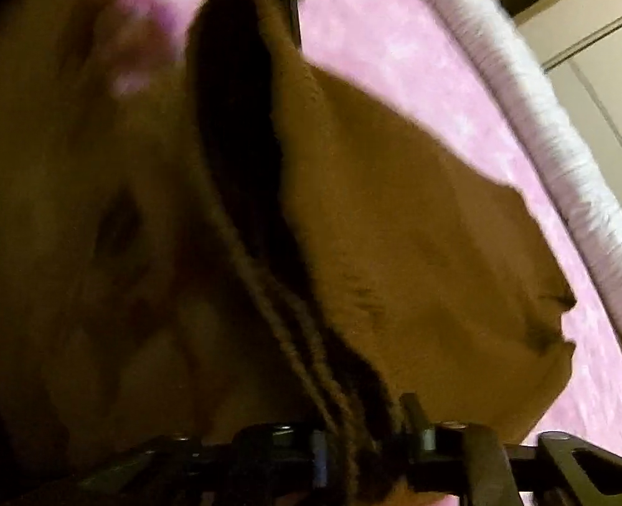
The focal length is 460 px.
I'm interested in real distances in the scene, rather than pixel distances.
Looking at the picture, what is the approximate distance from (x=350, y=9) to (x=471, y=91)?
0.321 meters

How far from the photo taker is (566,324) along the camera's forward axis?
0.502m

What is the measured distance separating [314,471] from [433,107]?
52.1cm

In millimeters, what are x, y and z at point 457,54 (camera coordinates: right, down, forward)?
(268, -388, 797)

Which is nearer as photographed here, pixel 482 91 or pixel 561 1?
pixel 482 91

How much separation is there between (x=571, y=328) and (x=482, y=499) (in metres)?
0.543

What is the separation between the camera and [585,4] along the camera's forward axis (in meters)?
1.561

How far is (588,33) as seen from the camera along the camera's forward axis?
158.2cm

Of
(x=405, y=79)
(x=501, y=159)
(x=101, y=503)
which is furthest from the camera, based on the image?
(x=501, y=159)

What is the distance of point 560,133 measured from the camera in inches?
29.90

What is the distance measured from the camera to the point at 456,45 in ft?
2.731

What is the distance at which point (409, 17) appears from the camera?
2.272ft

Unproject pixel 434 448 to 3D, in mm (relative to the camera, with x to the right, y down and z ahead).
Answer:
(26, 43, 92)

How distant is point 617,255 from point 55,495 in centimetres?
86.7

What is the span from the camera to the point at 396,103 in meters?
0.447

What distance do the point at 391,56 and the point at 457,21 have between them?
0.429m

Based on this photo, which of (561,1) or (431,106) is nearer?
(431,106)

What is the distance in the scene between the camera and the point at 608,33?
153.3 centimetres

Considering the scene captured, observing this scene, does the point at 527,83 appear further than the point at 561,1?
No

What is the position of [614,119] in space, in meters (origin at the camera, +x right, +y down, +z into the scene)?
(1.246, -0.598, 1.577)

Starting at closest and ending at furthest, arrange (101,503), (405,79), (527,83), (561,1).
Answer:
1. (101,503)
2. (405,79)
3. (527,83)
4. (561,1)

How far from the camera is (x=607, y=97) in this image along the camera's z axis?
1582 millimetres

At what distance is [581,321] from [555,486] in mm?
610
